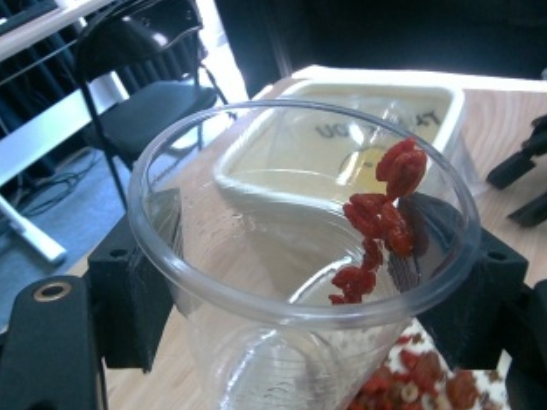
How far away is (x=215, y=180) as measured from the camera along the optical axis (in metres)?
0.120

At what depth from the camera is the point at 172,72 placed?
7.354 feet

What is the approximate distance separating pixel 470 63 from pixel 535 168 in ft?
3.560

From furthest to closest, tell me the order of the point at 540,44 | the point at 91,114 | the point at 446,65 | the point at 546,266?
the point at 446,65 > the point at 540,44 > the point at 91,114 > the point at 546,266

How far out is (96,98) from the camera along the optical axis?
1.793m

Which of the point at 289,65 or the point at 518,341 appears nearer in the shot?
the point at 518,341

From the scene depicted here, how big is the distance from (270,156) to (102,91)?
6.326 feet

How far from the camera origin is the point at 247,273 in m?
0.149

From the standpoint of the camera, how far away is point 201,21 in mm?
1071

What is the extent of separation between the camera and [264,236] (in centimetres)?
14.3

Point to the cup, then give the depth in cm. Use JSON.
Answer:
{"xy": [170, 213], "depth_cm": 9.7}

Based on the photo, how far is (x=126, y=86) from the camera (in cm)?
197.7

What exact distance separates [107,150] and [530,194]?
104.5cm

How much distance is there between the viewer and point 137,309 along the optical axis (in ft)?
0.244

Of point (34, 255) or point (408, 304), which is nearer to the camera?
point (408, 304)

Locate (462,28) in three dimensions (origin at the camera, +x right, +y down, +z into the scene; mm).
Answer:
(608, -571, 1255)

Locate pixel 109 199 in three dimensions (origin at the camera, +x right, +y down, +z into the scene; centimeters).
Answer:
(-76.7, -2.4, 172.8)

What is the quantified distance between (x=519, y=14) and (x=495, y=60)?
0.488 ft
